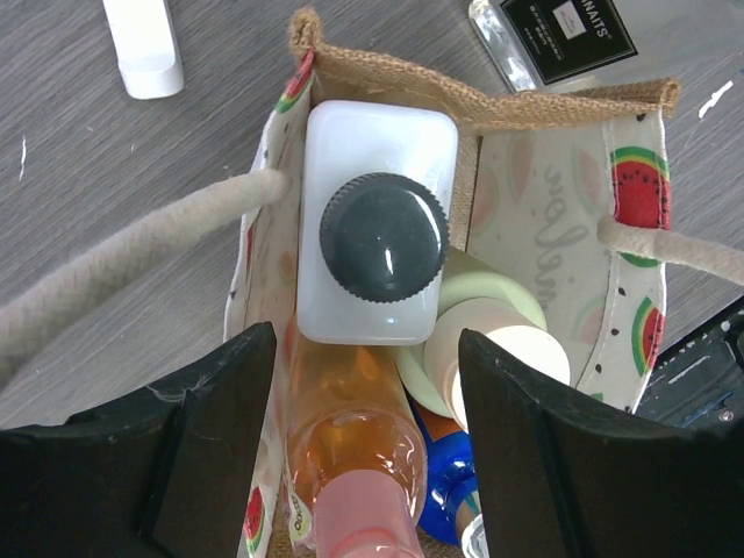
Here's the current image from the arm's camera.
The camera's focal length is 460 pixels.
So is the cream bottle seen at (481, 301) closer to the fingertips, or the blue-capped bottle seen at (450, 520)?
The cream bottle.

Tell me how far the end effector's fingertips are from the peach-orange bottle seen at (355, 442).
1.4 in.

